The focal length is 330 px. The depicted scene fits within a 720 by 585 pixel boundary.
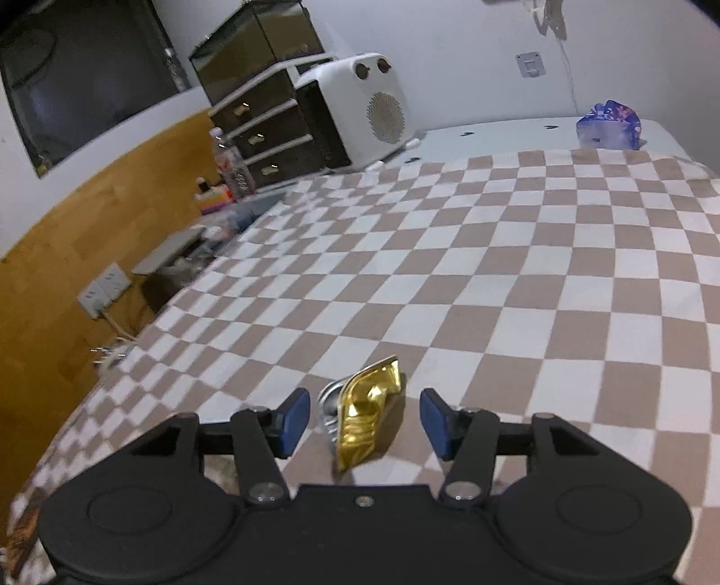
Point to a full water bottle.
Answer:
(232, 164)

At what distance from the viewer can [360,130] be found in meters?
0.55

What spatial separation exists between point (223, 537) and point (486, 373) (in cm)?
17.4

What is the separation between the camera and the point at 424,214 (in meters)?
0.37

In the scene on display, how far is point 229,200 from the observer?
0.89 metres

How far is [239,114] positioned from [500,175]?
2.199 feet

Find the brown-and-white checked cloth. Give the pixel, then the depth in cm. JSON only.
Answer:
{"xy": [495, 270], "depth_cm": 25.5}

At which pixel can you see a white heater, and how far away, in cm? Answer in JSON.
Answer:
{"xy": [360, 108], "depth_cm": 53.2}

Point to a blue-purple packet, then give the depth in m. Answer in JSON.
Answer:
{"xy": [608, 124], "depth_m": 0.318}

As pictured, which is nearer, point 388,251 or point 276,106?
point 388,251

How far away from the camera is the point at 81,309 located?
0.72 metres

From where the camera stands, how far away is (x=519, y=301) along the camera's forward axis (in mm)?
219

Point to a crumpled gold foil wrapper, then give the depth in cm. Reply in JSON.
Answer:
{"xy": [367, 412], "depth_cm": 17.5}

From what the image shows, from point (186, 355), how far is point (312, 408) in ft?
0.67

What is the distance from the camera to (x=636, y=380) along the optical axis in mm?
138

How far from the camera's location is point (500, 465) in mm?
143

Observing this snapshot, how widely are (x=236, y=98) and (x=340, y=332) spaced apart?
0.74 meters

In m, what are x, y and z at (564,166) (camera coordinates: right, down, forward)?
(0.254, -0.188, 0.347)

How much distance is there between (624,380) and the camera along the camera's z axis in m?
0.14

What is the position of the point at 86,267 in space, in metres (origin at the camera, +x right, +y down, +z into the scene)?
(-0.823, -0.131, 0.721)

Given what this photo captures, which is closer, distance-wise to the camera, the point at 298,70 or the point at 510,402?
the point at 510,402

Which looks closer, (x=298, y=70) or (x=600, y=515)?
(x=600, y=515)
